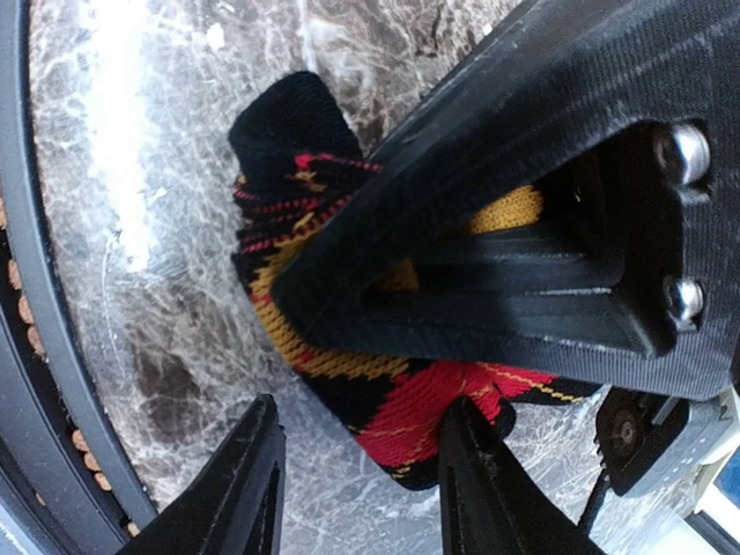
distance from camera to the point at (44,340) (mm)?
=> 74
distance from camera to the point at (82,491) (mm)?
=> 89
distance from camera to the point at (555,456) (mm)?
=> 153
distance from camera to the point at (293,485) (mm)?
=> 110
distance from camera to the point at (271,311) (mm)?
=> 71
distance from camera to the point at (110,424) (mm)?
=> 86
